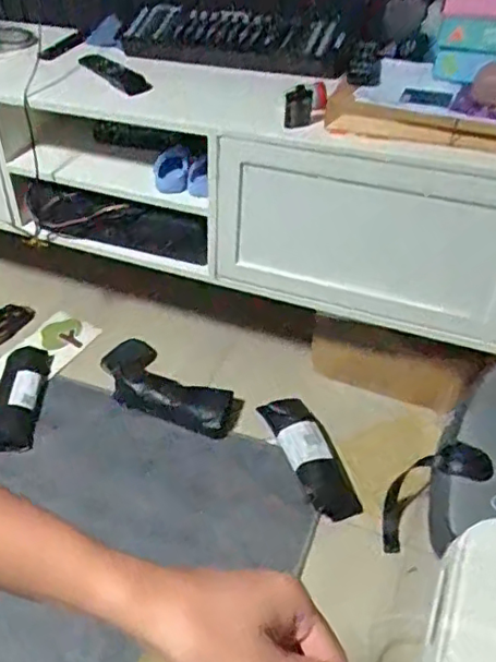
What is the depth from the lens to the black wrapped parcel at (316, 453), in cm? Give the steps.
Edge pixels: (278, 400), (347, 518)
Physical span across the view: about 29.0 cm
Apparent span = sqrt((347 - 278)^2 + (518 - 400)^2) = 137 px
Focal length: about 620 px
Distance = focal length * physical span / apparent span = 620 * 29.0 / 137 = 131.2 cm
